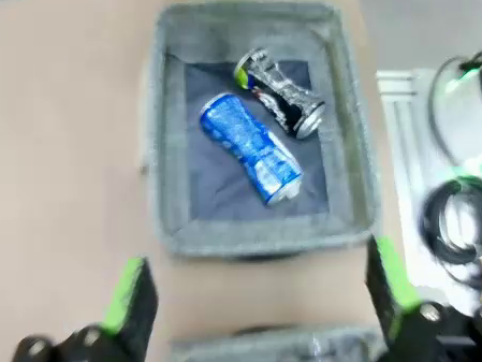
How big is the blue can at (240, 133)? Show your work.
True size ~ 14.0 cm
Edges: (211, 99), (294, 196)
Size in the image = sqrt((294 - 211)**2 + (196 - 99)**2) = 128 px
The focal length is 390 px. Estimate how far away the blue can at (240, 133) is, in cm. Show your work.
Depth = focal length * true size / size in the image = 390 * 14.0 / 128 = 42.7 cm
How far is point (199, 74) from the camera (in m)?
0.484
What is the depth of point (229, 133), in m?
0.424
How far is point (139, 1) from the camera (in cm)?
53.1
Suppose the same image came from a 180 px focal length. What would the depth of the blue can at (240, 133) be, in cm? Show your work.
Depth = focal length * true size / size in the image = 180 * 14.0 / 128 = 19.7 cm
